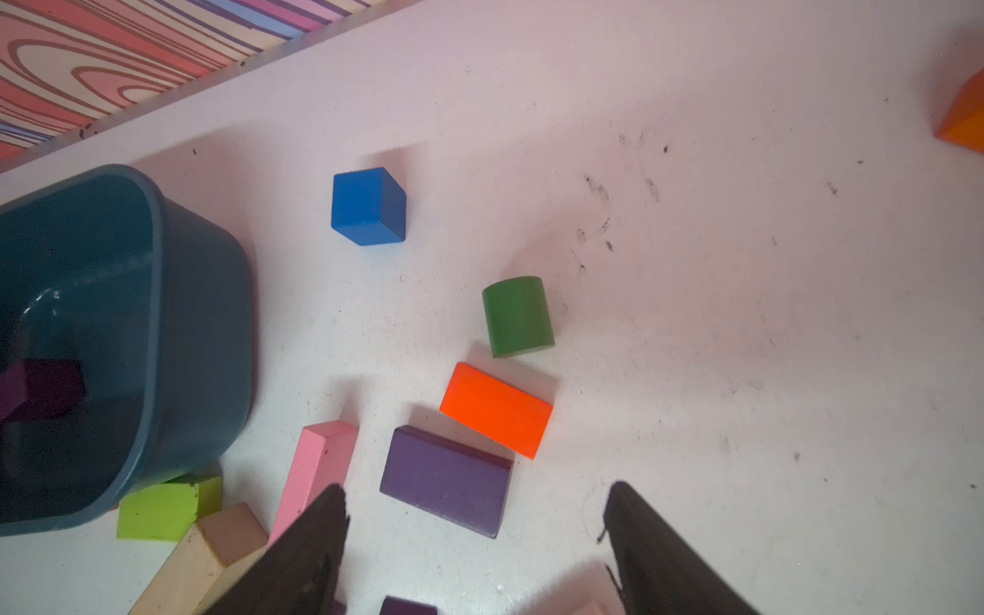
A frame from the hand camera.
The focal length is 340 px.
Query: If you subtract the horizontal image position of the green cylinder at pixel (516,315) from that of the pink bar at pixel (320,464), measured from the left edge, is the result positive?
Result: No
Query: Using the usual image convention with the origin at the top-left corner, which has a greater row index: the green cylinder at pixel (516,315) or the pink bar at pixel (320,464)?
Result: The pink bar
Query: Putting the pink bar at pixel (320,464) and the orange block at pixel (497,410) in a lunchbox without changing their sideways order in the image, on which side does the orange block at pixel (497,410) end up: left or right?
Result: Right
